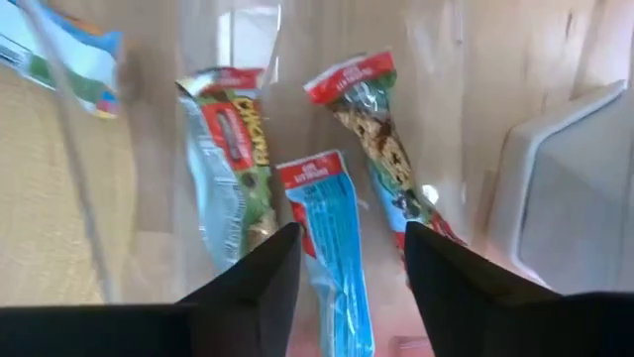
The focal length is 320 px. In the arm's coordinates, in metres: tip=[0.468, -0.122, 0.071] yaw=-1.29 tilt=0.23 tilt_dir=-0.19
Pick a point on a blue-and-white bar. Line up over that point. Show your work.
Blue-and-white bar: pixel (327, 247)
Spot straight below the gripper: (334, 204)
Gap right in the image ≈ -0.004 m
Gap up in the image ≈ -0.021 m
Image right, in the arm's axes = (cos(yaw), sin(yaw)) = (cos(-1.29), sin(-1.29)) = (0.277, -0.961)
Image up, in the arm's axes = (-sin(yaw), cos(yaw)) = (0.961, 0.277)
Move = gap right × image right + gap up × image up = -0.004 × (0.277, -0.961) + (-0.021) × (0.961, 0.277) = (-0.021, -0.002) m
New position = tip + move = (0.468, -0.122) + (-0.021, -0.002) = (0.447, -0.124) m
Distance to move = √((-0.021)² + (-0.002)²) = 0.021 m
Lined up before moving (within 0.02 m)? 0.021 ≥ 0.02, so no
